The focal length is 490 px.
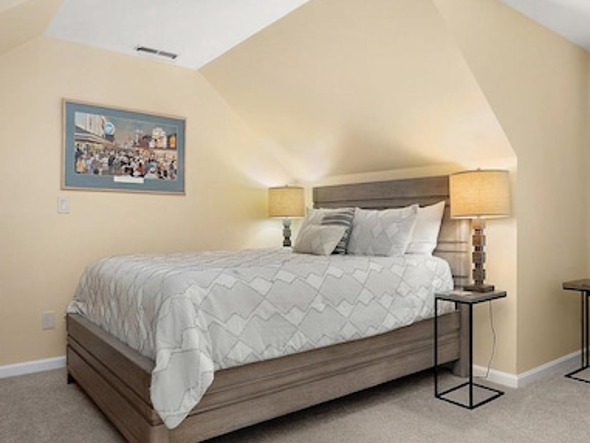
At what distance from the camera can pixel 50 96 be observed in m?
3.74

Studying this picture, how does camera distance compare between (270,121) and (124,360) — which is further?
(270,121)

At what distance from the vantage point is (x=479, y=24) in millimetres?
3058

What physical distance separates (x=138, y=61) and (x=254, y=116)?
1096 mm

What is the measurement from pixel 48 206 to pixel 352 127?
2422mm

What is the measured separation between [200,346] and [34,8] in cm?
230

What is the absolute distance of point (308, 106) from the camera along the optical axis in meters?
4.11

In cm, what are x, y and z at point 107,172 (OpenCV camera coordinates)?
(-149, -39, 397)

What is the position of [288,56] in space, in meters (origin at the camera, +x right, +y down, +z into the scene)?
(-0.04, -1.23, 3.74)

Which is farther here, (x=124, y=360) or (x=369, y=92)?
(x=369, y=92)

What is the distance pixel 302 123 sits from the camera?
4343mm

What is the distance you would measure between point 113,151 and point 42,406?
198 cm

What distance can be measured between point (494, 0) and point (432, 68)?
1.85 feet

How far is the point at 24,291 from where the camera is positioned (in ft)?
11.8

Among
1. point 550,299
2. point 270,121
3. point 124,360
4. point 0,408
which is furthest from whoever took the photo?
point 270,121

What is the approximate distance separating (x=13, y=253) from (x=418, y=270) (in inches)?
113

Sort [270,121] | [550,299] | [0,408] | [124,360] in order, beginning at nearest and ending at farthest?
[124,360], [0,408], [550,299], [270,121]

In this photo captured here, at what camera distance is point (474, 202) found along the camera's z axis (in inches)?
123

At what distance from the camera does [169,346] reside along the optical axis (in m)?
2.06

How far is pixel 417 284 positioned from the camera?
3179mm

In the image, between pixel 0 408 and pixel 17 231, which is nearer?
pixel 0 408

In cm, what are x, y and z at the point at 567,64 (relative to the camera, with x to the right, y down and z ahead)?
(209, -120, 377)

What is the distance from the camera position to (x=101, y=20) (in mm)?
3474
